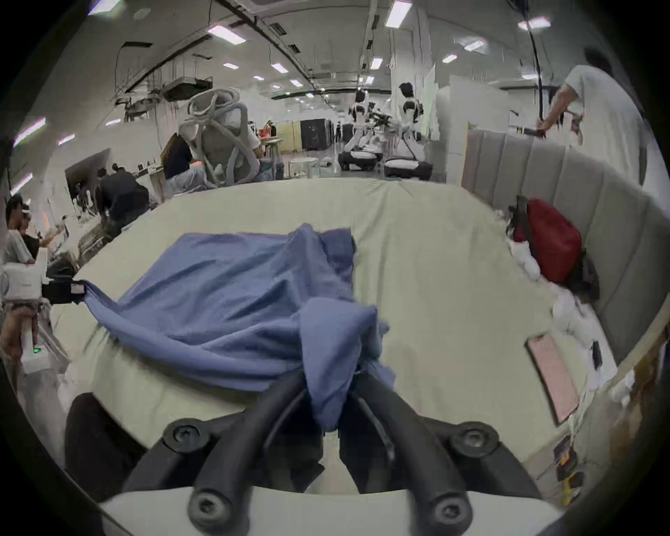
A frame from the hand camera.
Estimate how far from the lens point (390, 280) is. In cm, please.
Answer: 35.0 cm
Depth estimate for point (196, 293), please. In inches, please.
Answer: 12.4 in
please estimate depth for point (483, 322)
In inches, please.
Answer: 10.2 in
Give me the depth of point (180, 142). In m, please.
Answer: 1.165 m
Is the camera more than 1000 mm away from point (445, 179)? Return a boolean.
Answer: true
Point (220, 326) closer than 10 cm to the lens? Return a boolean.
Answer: false
